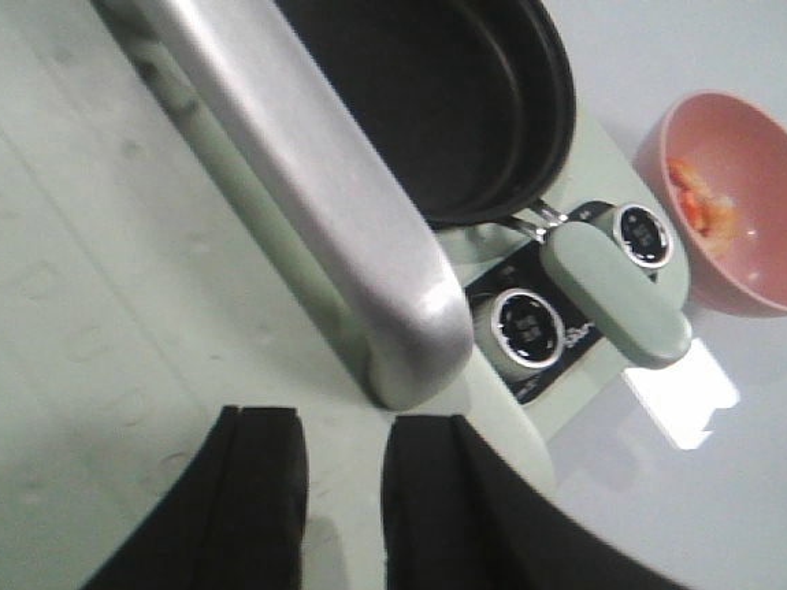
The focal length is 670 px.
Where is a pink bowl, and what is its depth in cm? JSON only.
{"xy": [715, 130], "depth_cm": 39.8}
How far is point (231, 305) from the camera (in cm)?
16.8
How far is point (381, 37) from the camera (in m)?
0.312
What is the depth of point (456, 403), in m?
0.175
